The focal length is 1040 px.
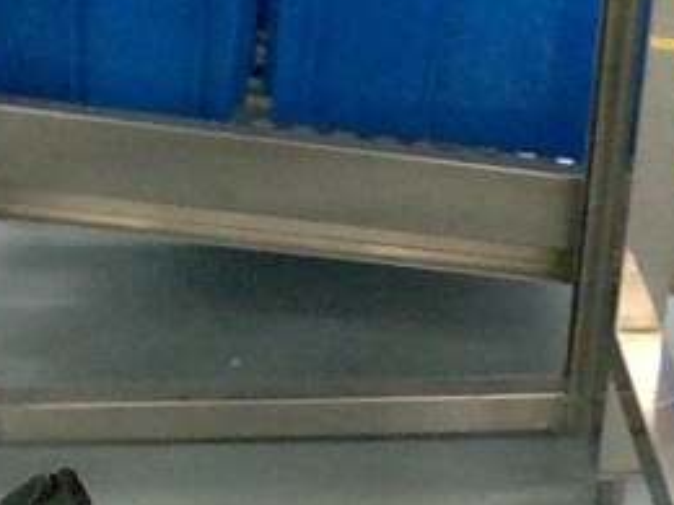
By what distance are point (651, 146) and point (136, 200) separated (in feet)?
1.39

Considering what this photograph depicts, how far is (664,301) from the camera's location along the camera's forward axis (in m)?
0.78

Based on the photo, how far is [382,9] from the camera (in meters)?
0.84

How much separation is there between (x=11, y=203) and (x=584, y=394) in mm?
514

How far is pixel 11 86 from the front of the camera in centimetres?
88.7

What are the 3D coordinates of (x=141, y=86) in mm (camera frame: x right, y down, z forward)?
(-163, -139, 883)

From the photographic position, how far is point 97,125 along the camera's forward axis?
2.778 feet

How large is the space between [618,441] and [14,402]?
529 millimetres

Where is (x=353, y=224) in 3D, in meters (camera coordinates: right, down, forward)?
(0.015, -0.024, 0.891)

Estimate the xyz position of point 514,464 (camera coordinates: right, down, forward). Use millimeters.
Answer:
(164, 197, 953)

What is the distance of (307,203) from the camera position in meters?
0.88

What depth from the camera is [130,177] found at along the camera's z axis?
2.863 feet

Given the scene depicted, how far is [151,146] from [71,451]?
316 millimetres

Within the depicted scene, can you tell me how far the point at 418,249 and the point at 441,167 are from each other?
0.08 m

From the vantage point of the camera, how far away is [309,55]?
86.9 cm

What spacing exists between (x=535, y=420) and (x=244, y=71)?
40.5cm

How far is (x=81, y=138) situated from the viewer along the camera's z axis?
0.86m

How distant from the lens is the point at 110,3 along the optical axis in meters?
0.84
